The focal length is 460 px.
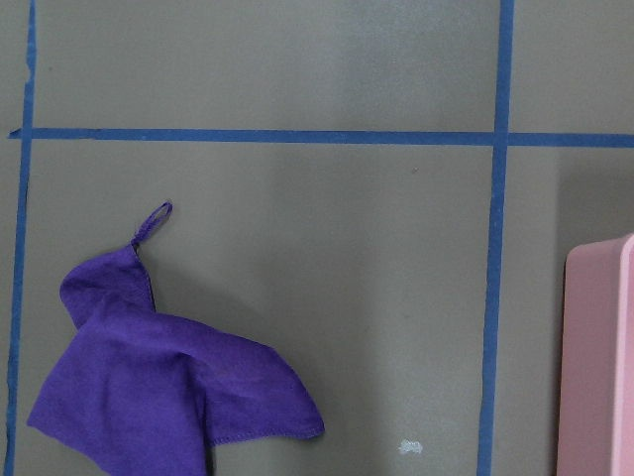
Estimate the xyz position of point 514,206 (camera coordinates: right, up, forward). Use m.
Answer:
(0.147, 0.022, 0.344)

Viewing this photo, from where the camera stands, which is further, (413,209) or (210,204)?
(210,204)

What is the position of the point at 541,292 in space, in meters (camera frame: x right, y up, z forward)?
(0.166, -0.041, 0.340)

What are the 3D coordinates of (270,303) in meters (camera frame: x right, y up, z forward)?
(-0.039, -0.055, 0.374)

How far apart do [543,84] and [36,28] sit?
0.432 meters

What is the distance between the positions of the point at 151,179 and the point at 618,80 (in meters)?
0.372

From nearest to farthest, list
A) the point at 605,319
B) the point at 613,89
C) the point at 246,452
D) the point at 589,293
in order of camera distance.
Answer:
the point at 605,319
the point at 589,293
the point at 613,89
the point at 246,452

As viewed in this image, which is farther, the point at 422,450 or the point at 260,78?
the point at 260,78

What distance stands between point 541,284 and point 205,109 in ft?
0.980

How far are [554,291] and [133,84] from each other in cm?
37.8

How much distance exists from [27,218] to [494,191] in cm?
39.9

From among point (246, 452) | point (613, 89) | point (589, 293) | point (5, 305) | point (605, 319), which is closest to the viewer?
point (605, 319)

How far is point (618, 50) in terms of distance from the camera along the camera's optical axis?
333mm

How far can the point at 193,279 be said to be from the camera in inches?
15.14

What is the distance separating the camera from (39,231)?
0.407 metres

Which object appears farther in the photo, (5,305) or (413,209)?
(5,305)

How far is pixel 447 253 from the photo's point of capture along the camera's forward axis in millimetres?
351

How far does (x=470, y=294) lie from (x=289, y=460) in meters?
0.197

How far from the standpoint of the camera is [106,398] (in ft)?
1.133

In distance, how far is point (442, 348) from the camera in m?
0.351

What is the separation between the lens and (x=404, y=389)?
0.355m

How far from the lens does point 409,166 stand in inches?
14.01

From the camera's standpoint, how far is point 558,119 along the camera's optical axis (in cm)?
33.9
